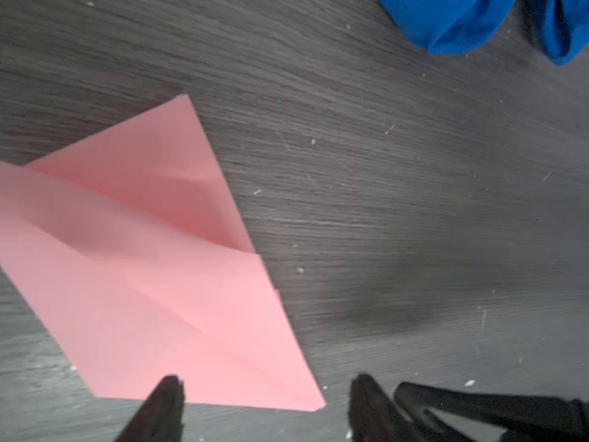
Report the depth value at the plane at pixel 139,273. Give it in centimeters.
Roughly 15 centimeters.
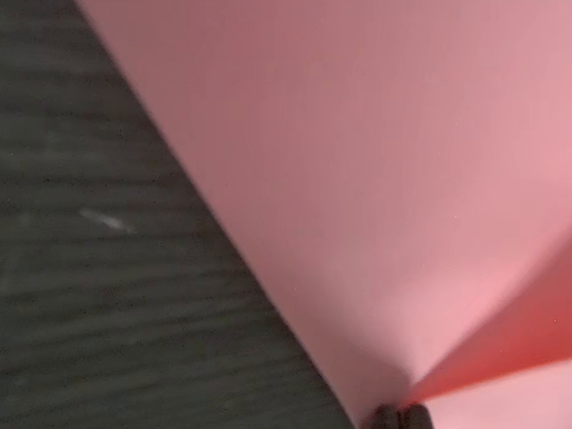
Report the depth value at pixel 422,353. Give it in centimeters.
Roughly 9 centimeters.
